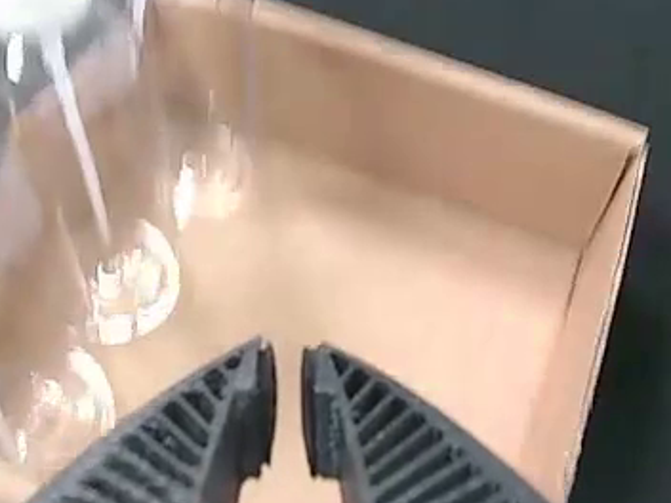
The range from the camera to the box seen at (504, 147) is 9.7 inches.
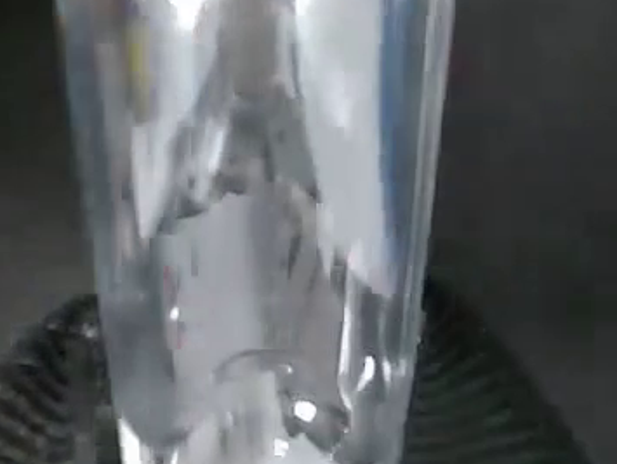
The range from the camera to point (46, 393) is 4.0 inches.
